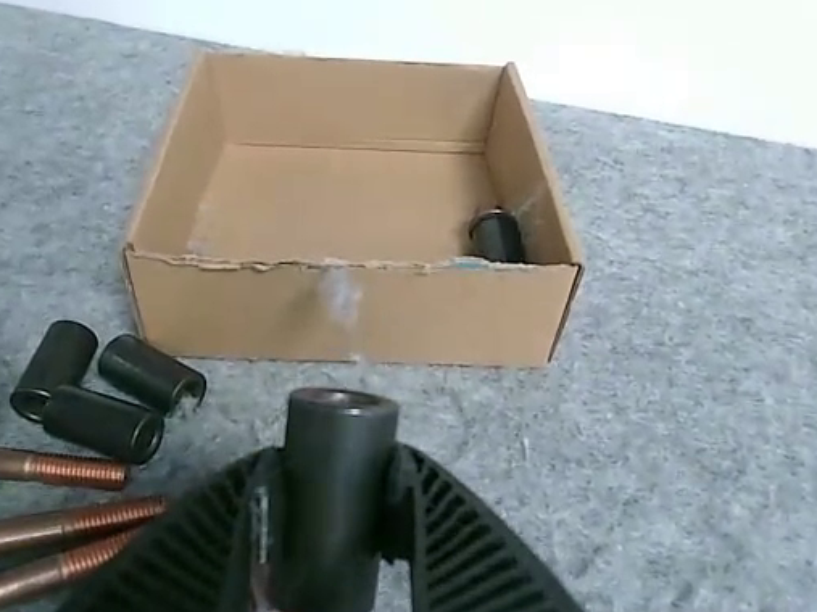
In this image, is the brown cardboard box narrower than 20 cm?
yes
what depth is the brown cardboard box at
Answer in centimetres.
Maybe 34.9 cm.
